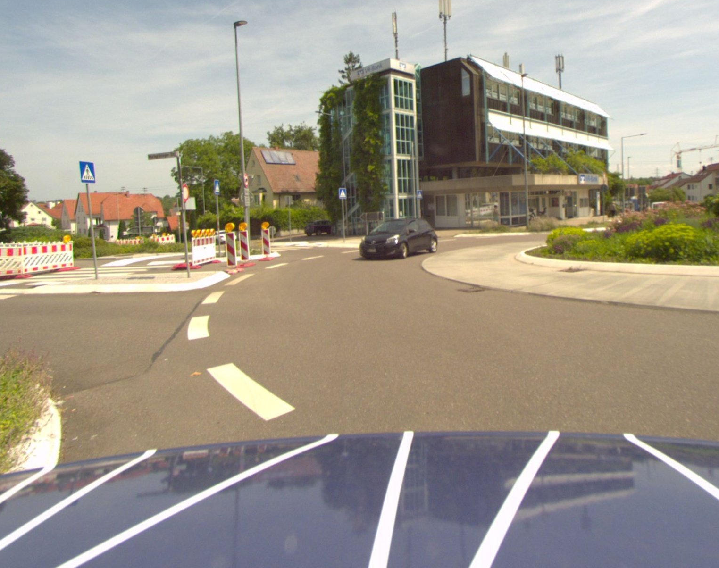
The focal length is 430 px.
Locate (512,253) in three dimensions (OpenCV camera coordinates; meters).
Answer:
(6.14, -1.19, 16.43)

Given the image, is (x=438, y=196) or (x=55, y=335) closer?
(x=55, y=335)

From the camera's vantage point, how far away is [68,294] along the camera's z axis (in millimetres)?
11517

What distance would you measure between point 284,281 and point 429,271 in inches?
156

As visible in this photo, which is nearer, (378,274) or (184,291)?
(184,291)

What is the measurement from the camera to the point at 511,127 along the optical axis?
32700mm

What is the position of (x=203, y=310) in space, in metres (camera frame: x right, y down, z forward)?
(-2.88, 0.45, 8.72)

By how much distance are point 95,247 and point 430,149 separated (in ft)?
79.9

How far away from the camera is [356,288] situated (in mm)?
10026

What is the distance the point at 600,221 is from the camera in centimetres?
3203

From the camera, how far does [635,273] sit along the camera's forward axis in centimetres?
845

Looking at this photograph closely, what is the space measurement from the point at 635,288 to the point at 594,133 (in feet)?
155

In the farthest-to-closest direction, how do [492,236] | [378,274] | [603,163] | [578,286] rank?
[603,163] > [492,236] > [378,274] > [578,286]

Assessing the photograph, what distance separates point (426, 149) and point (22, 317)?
3061 centimetres

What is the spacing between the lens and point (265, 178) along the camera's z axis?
5789 centimetres

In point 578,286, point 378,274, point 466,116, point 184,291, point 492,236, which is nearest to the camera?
point 578,286

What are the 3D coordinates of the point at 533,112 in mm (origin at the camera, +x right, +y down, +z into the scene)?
(16321, -15855, 36550)

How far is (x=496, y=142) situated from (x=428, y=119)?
6.08 m

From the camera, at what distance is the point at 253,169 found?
60.0m

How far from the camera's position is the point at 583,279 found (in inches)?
347

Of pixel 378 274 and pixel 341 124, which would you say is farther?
pixel 341 124

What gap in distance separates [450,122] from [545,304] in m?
29.1

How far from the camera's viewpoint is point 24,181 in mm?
35515
